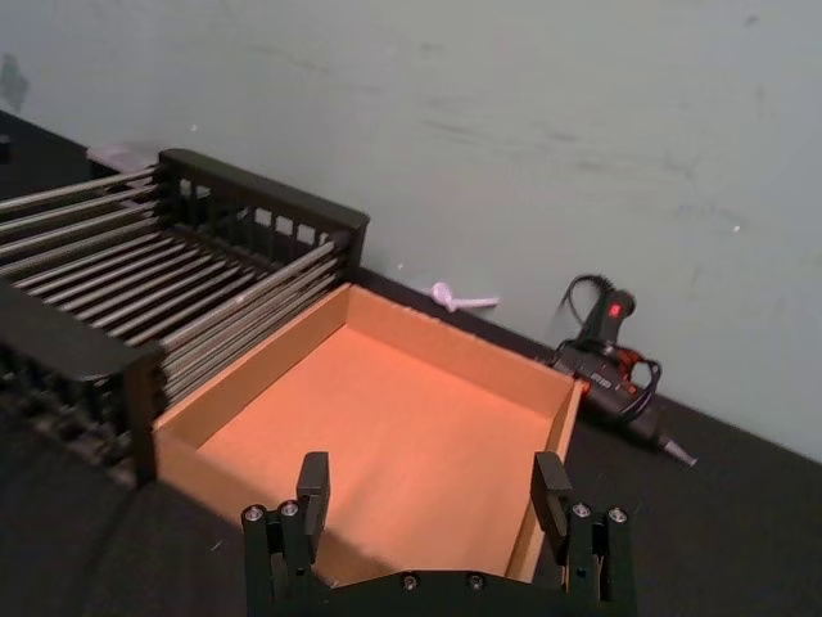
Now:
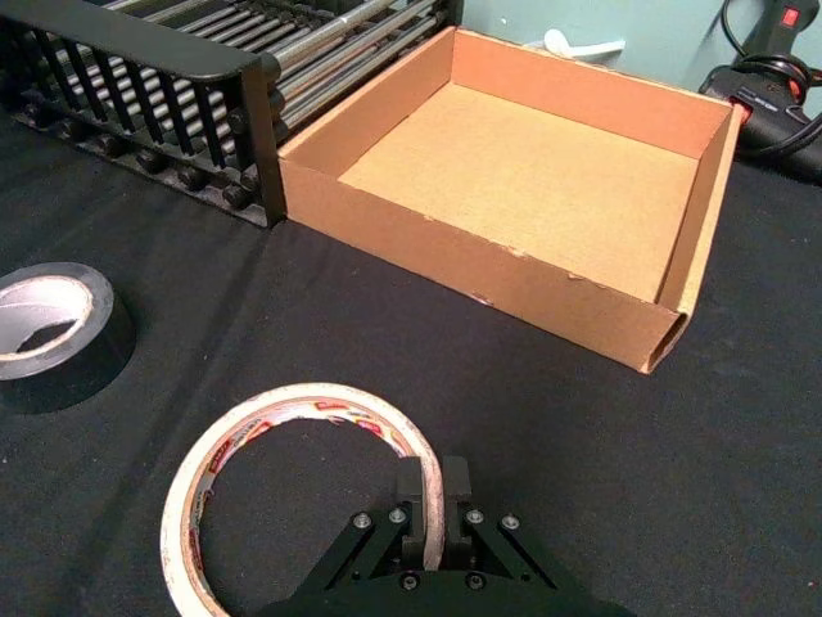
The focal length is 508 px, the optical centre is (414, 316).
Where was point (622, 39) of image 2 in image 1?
[497, 297]
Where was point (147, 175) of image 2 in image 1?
[17, 419]
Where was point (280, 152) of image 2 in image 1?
[156, 422]
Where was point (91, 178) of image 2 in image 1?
out of view
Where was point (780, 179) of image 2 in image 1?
[619, 442]
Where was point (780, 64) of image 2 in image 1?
[608, 350]
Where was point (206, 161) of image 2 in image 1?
[84, 414]
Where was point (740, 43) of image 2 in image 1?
[583, 320]
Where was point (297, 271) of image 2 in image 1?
[154, 545]
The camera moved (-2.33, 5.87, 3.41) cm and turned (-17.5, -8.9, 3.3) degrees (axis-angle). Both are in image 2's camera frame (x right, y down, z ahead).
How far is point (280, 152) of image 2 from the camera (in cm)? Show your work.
Match in image 1: (156, 422)
Lens distortion: small
Corrected for the turn = (156, 422) rotated by (17.5, 8.9, -3.3) degrees = (254, 275)
Parallax in y = 275 − 152 = 123 px
Pixels from centre = 275 − 316 = -41 px
Depth = (focal length × move down − pixels from centre × move ahead) / parallax = (508 × 5.87 − (-41) × 3.41) / 123 = (2981.96 − (-139.81)) / 123 = 3121.77 / 123 = 25.4 cm
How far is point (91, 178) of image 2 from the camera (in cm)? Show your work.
Match in image 1: out of view, so can't triangulate
Depth ≈ 29.4 cm
